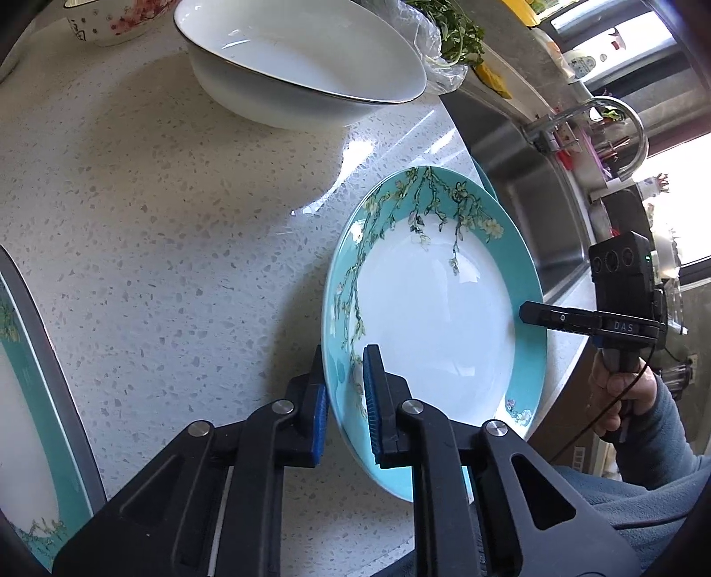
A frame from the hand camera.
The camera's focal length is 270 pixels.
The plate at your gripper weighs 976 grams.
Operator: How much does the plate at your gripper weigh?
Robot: The plate weighs 976 grams.
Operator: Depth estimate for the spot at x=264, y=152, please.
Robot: 16.2cm
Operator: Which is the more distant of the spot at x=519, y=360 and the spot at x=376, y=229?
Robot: the spot at x=519, y=360
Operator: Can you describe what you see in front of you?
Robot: My two black gripper jaws are at a teal-rimmed plate with a white centre and a flowering branch pattern, above a speckled pale counter. A white bowl sits behind it, and part of another teal-rimmed dish shows on the left. On the right there is a metal sink with a curved tap, and a person's hand is holding a black device.
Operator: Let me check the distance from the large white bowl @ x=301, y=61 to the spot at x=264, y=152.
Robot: 12.8cm
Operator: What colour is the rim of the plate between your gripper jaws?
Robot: Teal, with a floral branch pattern
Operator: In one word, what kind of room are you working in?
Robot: Kitchen
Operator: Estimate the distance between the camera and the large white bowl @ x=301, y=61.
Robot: 19.1cm
